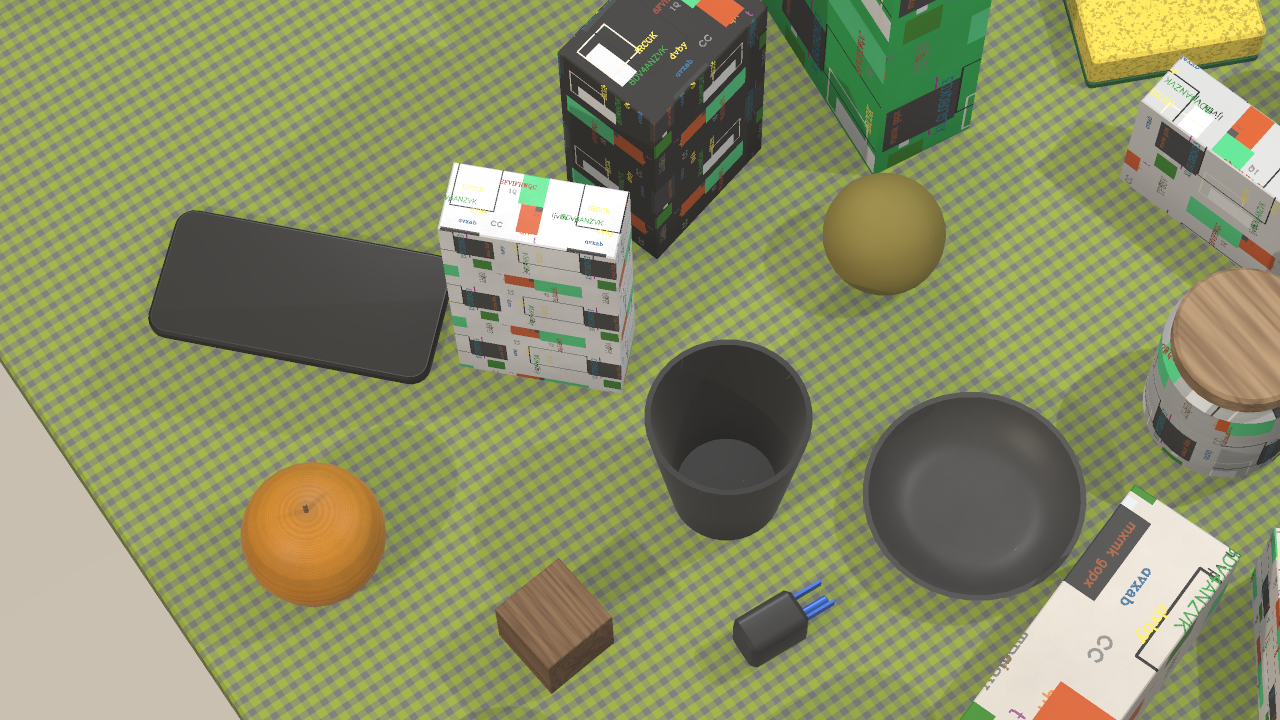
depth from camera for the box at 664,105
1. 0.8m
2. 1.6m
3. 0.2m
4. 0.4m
2.
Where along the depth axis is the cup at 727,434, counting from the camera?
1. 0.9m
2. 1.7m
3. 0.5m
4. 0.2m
2.
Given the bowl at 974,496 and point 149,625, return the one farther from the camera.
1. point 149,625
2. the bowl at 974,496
1.
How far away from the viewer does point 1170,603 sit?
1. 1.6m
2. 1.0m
1.
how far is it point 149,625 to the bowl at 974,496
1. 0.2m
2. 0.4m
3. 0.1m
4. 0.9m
4.
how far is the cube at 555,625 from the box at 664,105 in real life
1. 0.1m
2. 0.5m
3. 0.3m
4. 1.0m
3.
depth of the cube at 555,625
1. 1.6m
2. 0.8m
1.
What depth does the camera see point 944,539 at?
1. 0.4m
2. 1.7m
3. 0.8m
2.
